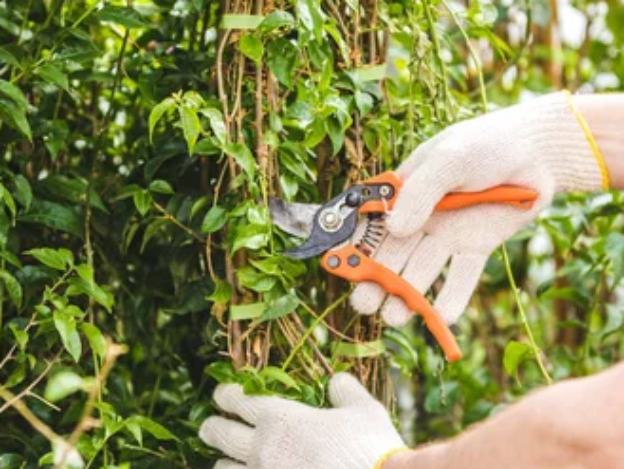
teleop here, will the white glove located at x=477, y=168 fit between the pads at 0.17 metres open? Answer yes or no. Yes
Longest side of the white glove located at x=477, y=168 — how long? 0.22 metres
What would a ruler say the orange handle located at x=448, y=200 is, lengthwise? 0.13 metres
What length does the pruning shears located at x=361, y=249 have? 0.19 metres
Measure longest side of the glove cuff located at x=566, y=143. 0.08 metres
